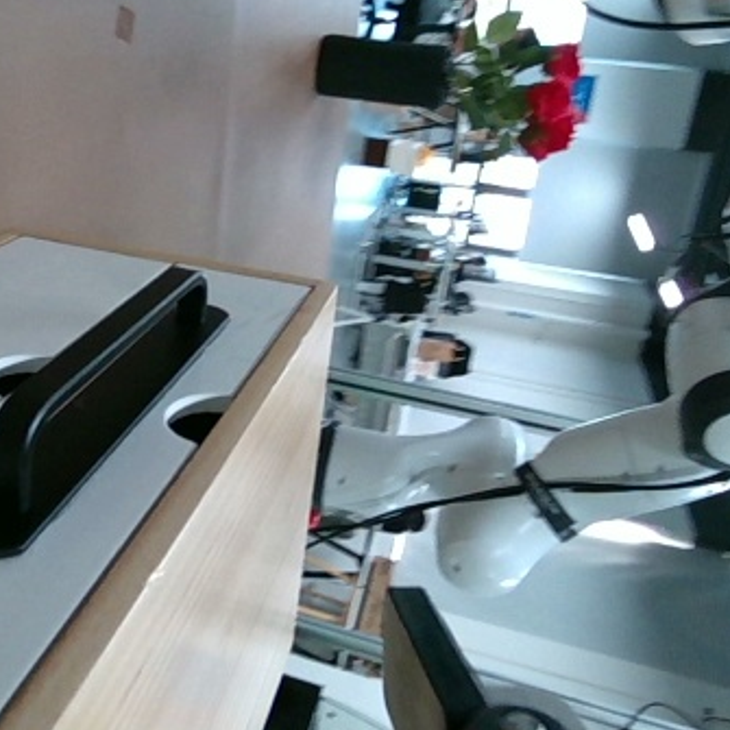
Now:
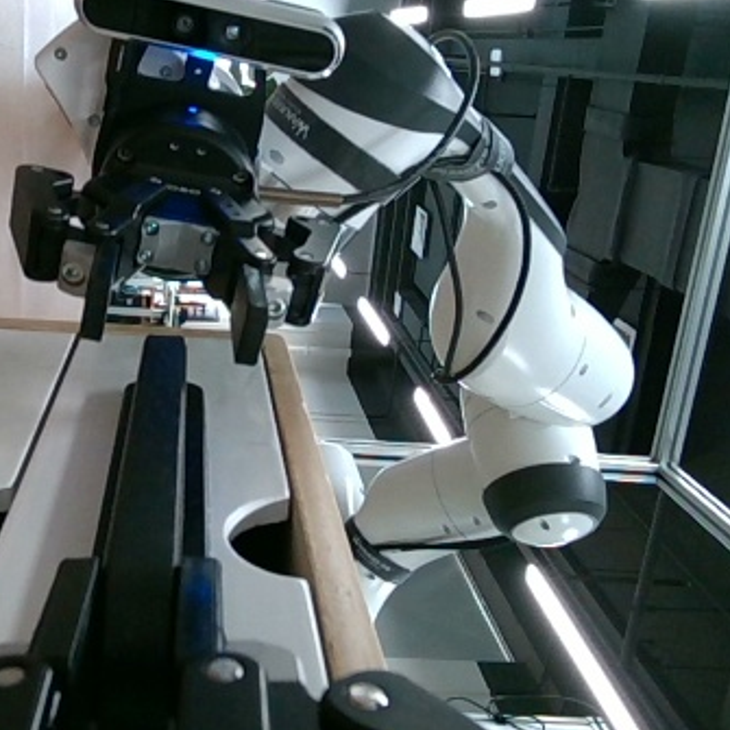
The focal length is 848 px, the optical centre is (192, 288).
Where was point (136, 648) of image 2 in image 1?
[12, 430]
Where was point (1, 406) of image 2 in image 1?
[81, 308]
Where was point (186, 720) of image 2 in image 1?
on the gripper
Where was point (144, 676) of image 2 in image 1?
[13, 445]
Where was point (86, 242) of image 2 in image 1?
moved
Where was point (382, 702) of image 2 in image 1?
on the gripper
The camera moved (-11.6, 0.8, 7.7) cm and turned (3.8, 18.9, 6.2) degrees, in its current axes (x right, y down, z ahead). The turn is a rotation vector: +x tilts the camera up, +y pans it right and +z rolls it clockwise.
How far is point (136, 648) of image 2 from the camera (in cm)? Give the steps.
Same point in image 1: (12, 430)
Lens distortion: small
Corrected for the turn = (12, 430) rotated by (-3.8, -18.9, -6.2) degrees = (-297, 551)
Shift in x = -297 - 136 = -433 px
Pixels from centre = -297 - 192 = -489 px
Depth = (focal length * move right - pixels from centre * move ahead) / shift = (848 * (-11.6) - (-489) * 7.7) / (-433) = (-9836.8 - (-3765.3)) / (-433) = -6071.5 / (-433) = 14.0 cm
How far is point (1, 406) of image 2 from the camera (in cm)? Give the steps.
Same point in image 1: (81, 308)
Lens distortion: small
Corrected for the turn = (81, 308) rotated by (-3.8, -18.9, -6.2) degrees = (-222, 400)
Shift in x = -222 - 1 = -223 px
Pixels from centre = -222 - 192 = -414 px
Depth = (focal length * move right - pixels from centre * move ahead) / shift = (848 * (-11.6) - (-414) * 7.7) / (-223) = (-9836.8 - (-3187.8)) / (-223) = -6649 / (-223) = 29.8 cm
